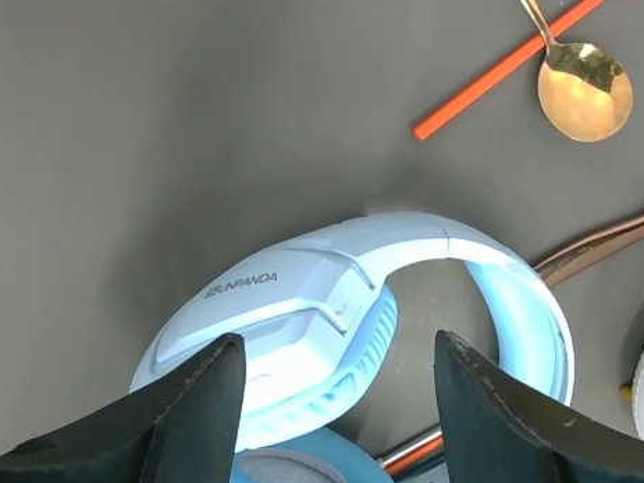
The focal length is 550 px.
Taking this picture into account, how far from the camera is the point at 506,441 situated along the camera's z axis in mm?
81

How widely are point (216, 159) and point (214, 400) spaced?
0.549 feet

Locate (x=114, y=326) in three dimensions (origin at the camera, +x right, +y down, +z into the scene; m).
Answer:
(-0.108, 0.044, 0.282)

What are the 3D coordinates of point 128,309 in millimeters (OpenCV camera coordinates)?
(-99, 35, 280)

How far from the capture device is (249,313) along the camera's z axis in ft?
0.678

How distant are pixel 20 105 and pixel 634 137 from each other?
0.297m

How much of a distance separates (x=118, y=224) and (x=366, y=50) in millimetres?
143

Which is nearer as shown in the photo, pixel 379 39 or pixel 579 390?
pixel 379 39

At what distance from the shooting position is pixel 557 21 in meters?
0.255

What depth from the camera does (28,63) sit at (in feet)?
0.792

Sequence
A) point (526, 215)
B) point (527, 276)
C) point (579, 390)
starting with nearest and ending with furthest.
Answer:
point (527, 276)
point (526, 215)
point (579, 390)

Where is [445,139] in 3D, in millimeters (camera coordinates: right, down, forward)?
(61, -50, 269)

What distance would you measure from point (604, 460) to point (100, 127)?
245mm

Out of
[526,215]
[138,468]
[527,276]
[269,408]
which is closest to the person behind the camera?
[138,468]

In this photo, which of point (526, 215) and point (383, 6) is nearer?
point (383, 6)

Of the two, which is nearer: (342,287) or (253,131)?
(342,287)

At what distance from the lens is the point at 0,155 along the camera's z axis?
25.1 centimetres

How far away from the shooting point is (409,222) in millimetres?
237

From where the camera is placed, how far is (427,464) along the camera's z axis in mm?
323

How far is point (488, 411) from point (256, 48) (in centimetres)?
20.4

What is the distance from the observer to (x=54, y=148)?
25.3 centimetres

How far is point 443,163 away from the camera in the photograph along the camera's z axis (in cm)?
27.3

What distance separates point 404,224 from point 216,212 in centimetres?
9.4
